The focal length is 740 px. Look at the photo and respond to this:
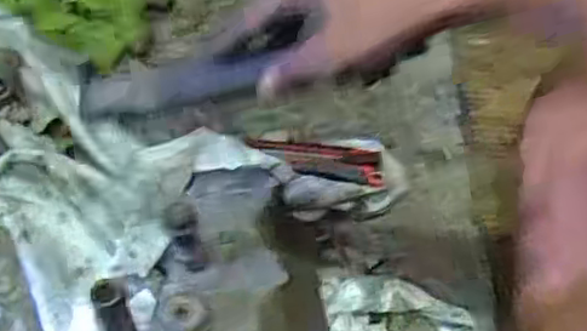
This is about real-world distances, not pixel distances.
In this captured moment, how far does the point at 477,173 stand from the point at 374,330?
18.6 cm

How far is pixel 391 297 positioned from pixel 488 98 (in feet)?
0.805

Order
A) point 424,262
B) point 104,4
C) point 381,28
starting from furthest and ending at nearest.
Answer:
point 104,4
point 424,262
point 381,28

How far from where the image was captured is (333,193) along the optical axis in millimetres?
601

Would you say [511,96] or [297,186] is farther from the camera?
[511,96]

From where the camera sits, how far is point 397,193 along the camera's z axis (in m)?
0.627

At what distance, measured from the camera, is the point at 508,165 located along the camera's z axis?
0.653 metres

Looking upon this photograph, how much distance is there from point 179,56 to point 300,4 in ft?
0.997

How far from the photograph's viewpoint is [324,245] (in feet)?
1.891

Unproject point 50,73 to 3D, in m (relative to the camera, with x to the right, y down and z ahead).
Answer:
(-0.210, -0.080, 0.629)

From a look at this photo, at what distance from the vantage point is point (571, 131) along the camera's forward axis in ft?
1.832

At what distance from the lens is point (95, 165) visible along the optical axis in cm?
58.2

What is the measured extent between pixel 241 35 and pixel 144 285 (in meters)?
0.297

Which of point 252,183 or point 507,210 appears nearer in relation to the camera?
point 252,183

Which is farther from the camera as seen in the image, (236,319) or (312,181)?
(312,181)

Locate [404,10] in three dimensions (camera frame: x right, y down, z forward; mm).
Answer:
(57, -80, 401)

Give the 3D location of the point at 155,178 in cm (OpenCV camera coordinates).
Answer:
(-11.1, 1.1, 58.8)

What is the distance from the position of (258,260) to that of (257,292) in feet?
0.091

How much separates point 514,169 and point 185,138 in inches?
10.97

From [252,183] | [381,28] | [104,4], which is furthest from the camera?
[104,4]

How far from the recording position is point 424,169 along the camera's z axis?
65.1cm

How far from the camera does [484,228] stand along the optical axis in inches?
24.11

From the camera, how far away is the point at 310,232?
0.585 metres
